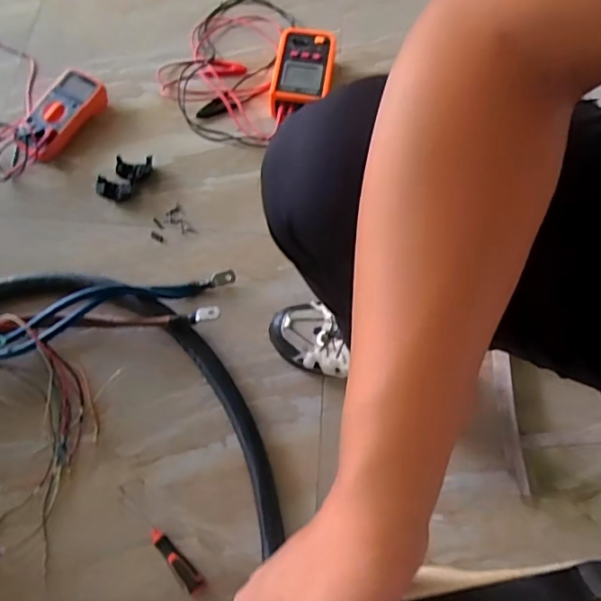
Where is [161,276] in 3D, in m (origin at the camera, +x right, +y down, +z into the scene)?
(-0.220, -0.038, 0.818)

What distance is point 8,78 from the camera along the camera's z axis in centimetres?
100.4

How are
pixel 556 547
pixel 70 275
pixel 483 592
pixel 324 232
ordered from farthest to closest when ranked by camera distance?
pixel 70 275 → pixel 556 547 → pixel 324 232 → pixel 483 592

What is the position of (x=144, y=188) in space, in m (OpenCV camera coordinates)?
(-0.271, -0.194, 0.898)

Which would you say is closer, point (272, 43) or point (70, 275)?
point (70, 275)

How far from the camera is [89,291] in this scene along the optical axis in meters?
0.733

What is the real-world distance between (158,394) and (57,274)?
25.2 centimetres

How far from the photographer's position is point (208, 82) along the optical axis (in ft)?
3.216

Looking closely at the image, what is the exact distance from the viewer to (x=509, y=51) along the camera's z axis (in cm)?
20.7

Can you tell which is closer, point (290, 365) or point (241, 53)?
point (290, 365)

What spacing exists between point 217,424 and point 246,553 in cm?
17.2

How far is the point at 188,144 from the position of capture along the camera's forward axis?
92.5 cm

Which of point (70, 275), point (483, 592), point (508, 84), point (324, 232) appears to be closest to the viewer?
point (508, 84)

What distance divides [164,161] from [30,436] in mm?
497

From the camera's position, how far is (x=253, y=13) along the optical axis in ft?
3.494

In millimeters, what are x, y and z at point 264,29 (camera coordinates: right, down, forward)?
(-72, -553, 1054)

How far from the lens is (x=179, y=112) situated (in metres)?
0.948

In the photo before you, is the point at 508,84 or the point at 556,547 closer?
the point at 508,84

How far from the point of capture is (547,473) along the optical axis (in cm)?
72.0

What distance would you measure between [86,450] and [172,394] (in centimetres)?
13.7

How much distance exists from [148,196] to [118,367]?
308 millimetres

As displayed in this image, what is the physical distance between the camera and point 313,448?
2.379 ft

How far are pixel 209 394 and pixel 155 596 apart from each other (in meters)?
0.260
